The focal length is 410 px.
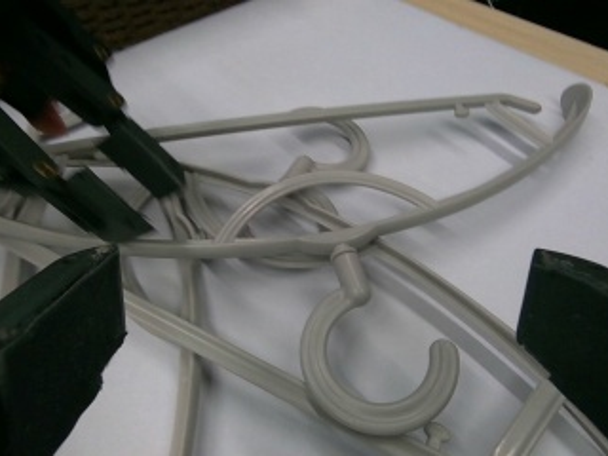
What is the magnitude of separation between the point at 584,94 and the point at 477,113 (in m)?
0.078

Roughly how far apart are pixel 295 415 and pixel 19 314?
0.149 metres

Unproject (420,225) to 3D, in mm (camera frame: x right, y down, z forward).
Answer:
(69, -2, 251)

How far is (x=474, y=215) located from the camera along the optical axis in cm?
25.6

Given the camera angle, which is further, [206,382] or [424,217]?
[424,217]

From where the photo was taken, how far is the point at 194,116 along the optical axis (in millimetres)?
312

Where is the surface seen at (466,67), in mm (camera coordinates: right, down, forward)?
(136, -135, 355)

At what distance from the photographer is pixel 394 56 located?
36.6cm

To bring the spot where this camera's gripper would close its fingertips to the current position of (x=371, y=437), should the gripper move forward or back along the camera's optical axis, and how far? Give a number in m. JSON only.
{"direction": "forward", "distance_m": 0.053}

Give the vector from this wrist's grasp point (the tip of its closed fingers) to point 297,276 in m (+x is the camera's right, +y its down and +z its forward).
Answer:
(-0.006, 0.020, 0.115)

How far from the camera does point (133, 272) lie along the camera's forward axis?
22.7 cm

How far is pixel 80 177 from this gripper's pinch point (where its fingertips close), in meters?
0.105

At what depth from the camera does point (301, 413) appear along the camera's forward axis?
18.5cm

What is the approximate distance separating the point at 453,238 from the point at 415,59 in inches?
7.53

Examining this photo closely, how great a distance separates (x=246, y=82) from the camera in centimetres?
34.1

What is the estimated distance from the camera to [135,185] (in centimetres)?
26.5

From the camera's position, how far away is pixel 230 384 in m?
0.192

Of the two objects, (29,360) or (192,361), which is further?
(192,361)

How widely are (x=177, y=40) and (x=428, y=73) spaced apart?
229 millimetres

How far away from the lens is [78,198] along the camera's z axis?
159 millimetres

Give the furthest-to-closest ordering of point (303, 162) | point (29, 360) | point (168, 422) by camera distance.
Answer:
point (303, 162) → point (168, 422) → point (29, 360)

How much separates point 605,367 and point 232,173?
0.234m

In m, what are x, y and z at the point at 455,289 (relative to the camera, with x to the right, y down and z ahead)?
(0.074, 0.031, 0.209)

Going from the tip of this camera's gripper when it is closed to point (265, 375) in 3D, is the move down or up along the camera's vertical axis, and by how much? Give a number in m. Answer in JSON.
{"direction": "down", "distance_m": 0.057}

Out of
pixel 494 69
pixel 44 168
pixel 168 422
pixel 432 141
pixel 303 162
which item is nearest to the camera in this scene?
pixel 44 168

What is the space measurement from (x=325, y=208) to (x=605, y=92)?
0.253 m

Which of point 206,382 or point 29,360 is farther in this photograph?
point 206,382
